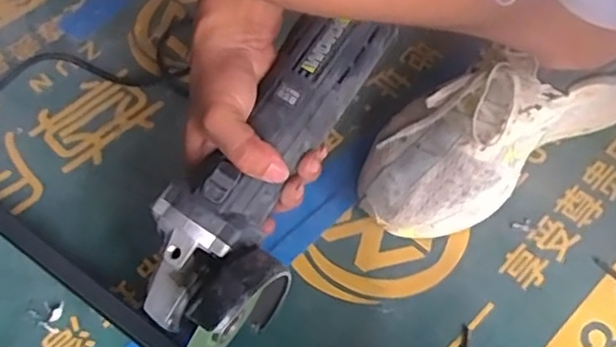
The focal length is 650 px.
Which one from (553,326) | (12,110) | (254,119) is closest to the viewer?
(254,119)

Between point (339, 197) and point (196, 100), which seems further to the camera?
point (339, 197)

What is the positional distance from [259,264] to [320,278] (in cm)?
12.5

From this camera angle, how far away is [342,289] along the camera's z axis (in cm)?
51.9

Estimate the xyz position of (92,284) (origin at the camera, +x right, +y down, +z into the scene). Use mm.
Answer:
(-177, 91, 523)

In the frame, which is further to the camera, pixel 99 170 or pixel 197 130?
pixel 99 170

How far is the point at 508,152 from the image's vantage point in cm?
51.9

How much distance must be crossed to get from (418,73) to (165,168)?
0.26 m

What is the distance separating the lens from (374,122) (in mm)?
624

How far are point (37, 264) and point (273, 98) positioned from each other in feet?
0.85

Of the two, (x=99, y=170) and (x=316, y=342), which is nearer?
(x=316, y=342)

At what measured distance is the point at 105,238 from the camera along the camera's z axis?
55.5cm

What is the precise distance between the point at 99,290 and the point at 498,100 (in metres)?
0.35

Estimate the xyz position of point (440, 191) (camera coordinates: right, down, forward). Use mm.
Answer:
(104, 14, 515)

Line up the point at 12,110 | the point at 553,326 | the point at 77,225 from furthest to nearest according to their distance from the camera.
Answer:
1. the point at 12,110
2. the point at 77,225
3. the point at 553,326

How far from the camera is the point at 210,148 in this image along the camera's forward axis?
1.489 ft

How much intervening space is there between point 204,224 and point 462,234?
0.758 ft

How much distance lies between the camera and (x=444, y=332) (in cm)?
49.6

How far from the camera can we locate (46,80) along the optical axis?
66.3cm

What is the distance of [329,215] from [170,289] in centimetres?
18.0

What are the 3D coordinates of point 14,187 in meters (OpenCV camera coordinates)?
(-0.271, 0.013, 0.588)

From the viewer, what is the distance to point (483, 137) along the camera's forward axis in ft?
1.67

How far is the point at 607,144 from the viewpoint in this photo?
0.58 m
